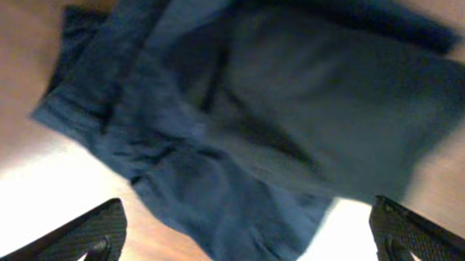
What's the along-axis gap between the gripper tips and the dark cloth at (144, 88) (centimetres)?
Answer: roughly 14.7 centimetres
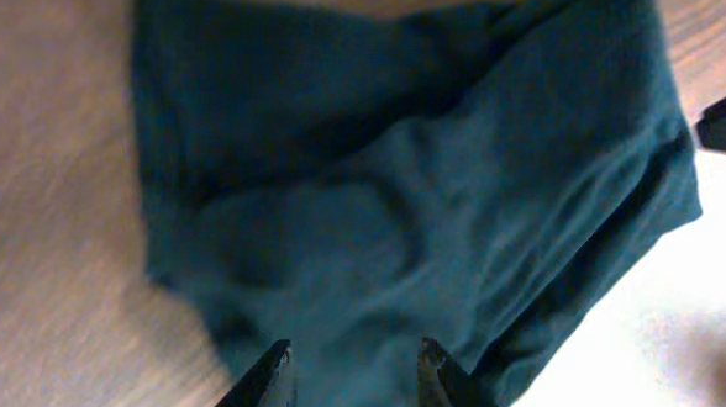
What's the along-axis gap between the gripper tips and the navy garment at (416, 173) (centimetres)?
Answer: roughly 9.1 centimetres
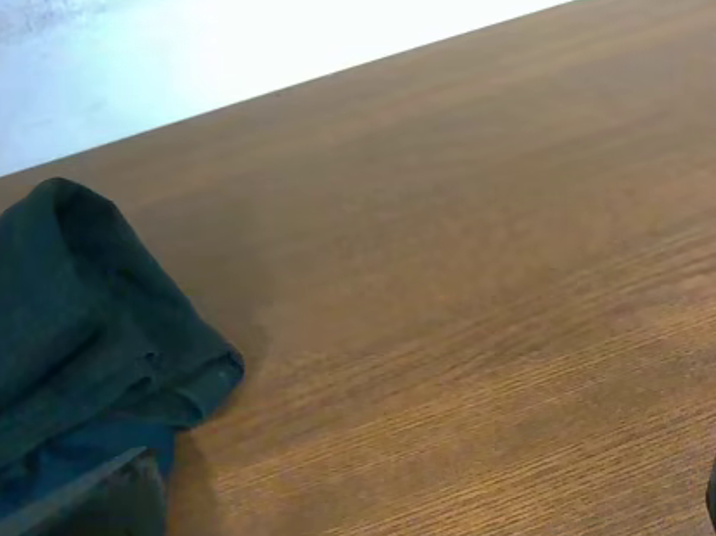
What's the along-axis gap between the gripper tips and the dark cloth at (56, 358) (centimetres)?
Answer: roughly 14.9 centimetres
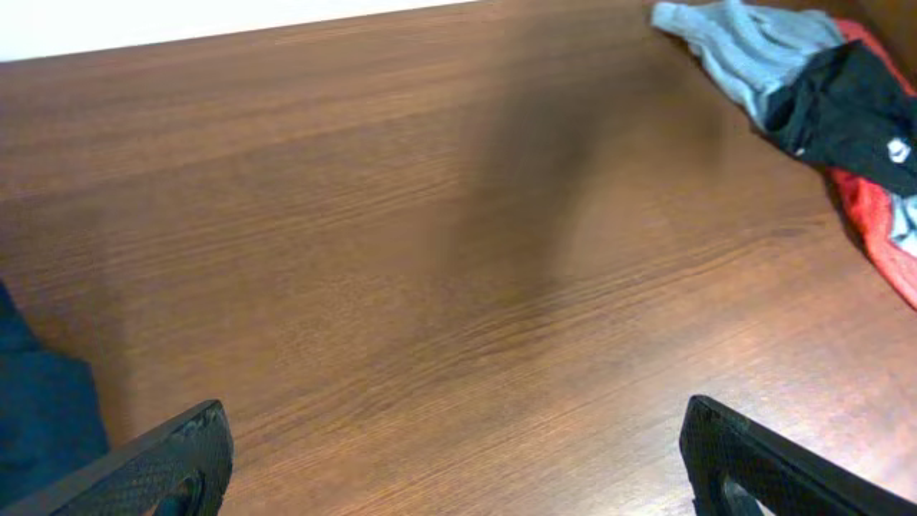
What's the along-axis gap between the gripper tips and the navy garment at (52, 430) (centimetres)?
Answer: roughly 14.2 centimetres
